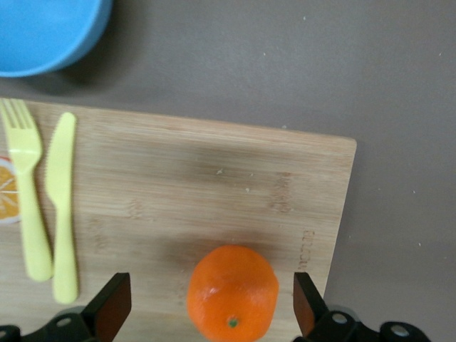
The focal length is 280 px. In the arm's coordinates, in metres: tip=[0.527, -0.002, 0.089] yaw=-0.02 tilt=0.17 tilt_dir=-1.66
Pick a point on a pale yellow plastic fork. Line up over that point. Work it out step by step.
Pale yellow plastic fork: pixel (24, 196)
Going straight down, the gripper lands at: (219, 221)
Error right in the image: about -0.160 m
Error up in the image: about 0.030 m
Image right, in the arm's axes = (cos(yaw), sin(yaw)) = (cos(-0.02), sin(-0.02)) = (1.000, -0.020)
Image up, in the arm's axes = (-sin(yaw), cos(yaw)) = (0.020, 1.000)
Move = error right * image right + error up * image up = -0.160 * (1.000, -0.020) + 0.030 * (0.020, 1.000) = (-0.159, 0.033) m
Goal = tip + move = (0.527, -0.002) + (-0.159, 0.033) = (0.368, 0.031) m
Distance to move = sqrt((-0.159)^2 + 0.033^2) = 0.162 m
Lined up before the move (within 0.02 m)? 0.162 >= 0.02, so no
